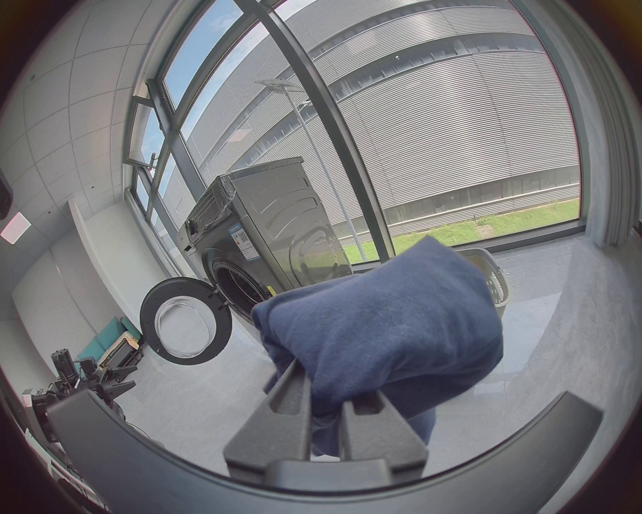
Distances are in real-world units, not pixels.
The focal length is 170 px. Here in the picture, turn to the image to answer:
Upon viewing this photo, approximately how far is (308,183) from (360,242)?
67.0 cm

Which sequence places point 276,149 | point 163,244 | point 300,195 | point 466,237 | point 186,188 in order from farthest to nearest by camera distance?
point 163,244
point 186,188
point 276,149
point 466,237
point 300,195

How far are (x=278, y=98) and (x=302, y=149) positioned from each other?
38.7 cm

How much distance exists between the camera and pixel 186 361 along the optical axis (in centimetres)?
61.3

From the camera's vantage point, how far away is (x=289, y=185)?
570 mm

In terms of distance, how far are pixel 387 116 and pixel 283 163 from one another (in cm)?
65.4

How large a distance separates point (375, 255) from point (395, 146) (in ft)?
2.37

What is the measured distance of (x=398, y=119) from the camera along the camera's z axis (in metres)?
0.71

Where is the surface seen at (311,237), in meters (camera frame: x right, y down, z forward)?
(-0.036, -0.068, 0.623)

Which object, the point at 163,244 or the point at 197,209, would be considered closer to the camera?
the point at 197,209

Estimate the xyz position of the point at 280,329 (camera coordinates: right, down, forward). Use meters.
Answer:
(-0.020, 0.035, 0.080)

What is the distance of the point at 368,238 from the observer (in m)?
1.16

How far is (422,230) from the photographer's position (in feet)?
3.29

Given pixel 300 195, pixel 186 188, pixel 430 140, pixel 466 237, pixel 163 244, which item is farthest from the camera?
pixel 163 244

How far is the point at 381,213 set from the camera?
100.6cm

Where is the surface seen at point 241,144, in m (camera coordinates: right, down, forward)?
(-0.624, -0.876, 1.143)

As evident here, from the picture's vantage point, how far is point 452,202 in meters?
0.83

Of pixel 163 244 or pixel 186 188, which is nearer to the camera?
pixel 186 188

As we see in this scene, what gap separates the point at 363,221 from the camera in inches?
43.04

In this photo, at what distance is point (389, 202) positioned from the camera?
990mm

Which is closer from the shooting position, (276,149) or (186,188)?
(276,149)

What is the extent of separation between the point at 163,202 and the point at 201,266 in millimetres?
2783

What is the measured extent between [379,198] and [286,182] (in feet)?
2.16
